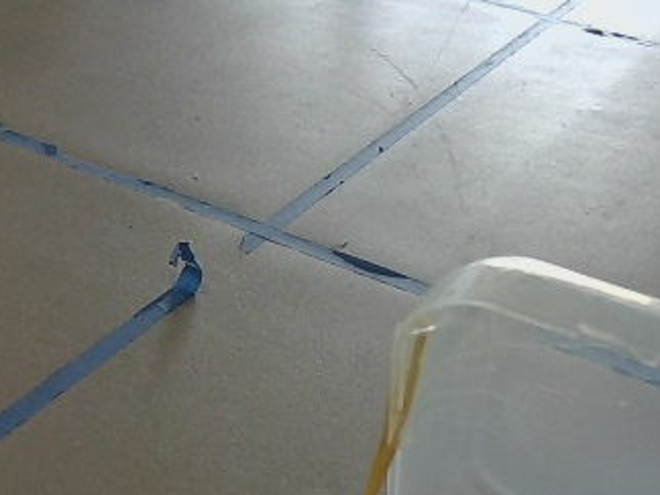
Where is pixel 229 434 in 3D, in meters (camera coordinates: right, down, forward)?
(-0.037, 0.068, 0.345)

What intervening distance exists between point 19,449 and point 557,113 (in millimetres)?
408

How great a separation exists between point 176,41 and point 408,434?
1.614 ft

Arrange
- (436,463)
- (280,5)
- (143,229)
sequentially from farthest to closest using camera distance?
1. (280,5)
2. (143,229)
3. (436,463)

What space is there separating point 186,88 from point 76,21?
136mm

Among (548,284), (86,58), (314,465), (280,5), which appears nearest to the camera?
(548,284)

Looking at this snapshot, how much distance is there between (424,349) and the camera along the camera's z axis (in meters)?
0.208

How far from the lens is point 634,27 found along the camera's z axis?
771mm

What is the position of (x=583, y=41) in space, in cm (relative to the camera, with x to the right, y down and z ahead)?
(19.6, -15.9, 73.3)

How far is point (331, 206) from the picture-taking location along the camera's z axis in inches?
19.35

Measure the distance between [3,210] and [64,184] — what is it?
0.037m

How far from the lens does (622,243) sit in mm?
477

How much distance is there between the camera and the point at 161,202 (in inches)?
19.13

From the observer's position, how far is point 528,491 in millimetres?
252

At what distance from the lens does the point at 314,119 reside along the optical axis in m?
0.579

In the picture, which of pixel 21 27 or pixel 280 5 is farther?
pixel 280 5

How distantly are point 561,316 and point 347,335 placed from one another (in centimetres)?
21.9

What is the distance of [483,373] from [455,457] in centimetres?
3.4

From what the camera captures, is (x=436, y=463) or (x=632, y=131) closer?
(x=436, y=463)

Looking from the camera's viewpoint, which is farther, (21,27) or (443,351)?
(21,27)

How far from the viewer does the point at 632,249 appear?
1.555 ft

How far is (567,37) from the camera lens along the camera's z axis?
2.411 ft

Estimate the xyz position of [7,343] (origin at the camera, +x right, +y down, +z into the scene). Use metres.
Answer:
(-0.127, 0.038, 0.385)
